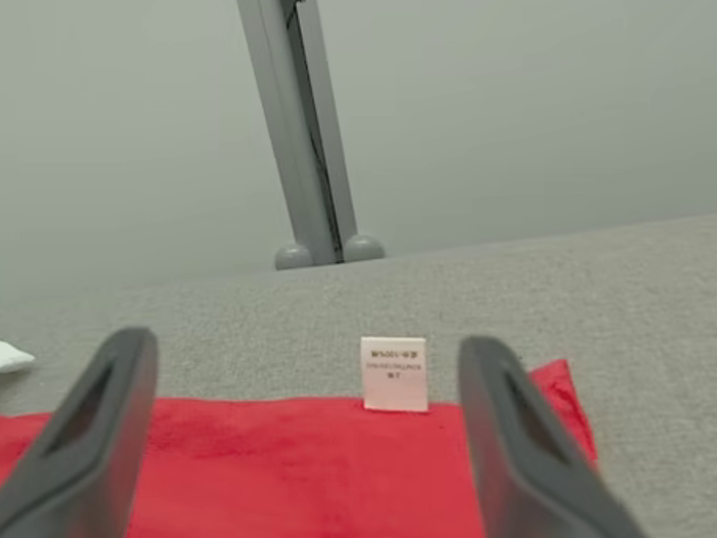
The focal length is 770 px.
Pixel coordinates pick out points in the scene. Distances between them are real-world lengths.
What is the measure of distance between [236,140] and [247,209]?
0.228 feet

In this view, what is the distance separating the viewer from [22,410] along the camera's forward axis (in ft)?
1.160

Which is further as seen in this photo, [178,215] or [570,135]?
[178,215]

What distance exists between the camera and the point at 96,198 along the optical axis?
0.744m

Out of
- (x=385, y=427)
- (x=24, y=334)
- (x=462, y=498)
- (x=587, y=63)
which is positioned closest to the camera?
(x=462, y=498)

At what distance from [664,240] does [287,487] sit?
10.01 inches

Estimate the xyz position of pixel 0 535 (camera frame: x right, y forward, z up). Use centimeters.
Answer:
(-3.4, 6.9, -2.5)

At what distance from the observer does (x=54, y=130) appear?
713mm

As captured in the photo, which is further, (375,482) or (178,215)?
(178,215)

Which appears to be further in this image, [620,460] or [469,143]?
[469,143]

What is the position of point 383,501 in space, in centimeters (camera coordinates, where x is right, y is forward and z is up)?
(0.8, 25.9, -8.0)

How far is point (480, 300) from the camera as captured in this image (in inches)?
15.18

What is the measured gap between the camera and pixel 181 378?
35.8 cm

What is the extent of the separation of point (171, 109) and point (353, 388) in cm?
45.0

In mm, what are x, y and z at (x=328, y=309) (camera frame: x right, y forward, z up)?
(-16, 402, -21)

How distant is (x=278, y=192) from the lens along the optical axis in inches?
28.76

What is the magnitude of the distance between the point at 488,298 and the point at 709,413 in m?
0.127

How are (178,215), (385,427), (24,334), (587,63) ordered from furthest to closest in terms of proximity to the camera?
(178,215)
(587,63)
(24,334)
(385,427)

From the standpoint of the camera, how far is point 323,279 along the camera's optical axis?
0.440 m

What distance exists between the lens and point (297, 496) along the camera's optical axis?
0.886 feet

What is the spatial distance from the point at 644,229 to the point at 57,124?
0.531 metres

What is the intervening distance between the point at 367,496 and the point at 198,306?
0.668ft

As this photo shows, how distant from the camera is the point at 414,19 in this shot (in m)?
0.644
